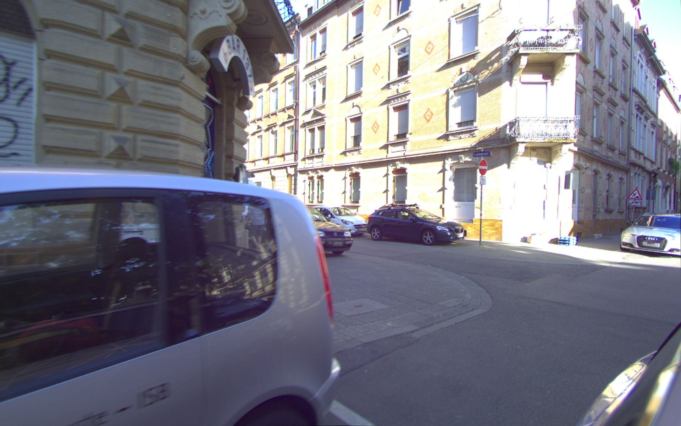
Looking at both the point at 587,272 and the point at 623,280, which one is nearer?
the point at 623,280

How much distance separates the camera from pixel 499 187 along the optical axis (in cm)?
1506

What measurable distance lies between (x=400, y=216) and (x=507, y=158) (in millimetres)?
5109

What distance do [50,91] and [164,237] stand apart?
9.97ft

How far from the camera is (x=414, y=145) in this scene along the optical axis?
61.1 feet

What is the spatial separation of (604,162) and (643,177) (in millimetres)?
9344

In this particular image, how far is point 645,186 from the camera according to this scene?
2669 cm

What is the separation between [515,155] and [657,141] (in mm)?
23972

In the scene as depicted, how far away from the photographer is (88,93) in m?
4.14

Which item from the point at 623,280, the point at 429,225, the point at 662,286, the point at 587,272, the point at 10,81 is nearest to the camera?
the point at 10,81

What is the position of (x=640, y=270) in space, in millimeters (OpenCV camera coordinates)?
(7508, 1465, 8679)

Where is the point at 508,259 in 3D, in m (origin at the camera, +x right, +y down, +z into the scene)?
(4.90, 1.37, 9.99)

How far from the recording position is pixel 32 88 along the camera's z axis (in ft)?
13.2

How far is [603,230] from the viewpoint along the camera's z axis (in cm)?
1855

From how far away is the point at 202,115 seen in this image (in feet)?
17.7

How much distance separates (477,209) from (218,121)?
12677 mm

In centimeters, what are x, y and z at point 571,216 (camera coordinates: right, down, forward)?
(1040, 32, 1556)

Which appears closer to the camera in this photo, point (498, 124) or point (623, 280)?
point (623, 280)

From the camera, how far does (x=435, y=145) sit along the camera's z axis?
1759cm

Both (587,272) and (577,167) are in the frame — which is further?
(577,167)

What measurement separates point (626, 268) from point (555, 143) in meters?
7.10

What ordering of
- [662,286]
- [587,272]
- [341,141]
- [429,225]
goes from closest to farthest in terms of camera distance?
[662,286] → [587,272] → [429,225] → [341,141]

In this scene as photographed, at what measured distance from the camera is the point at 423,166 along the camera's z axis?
18.2 meters
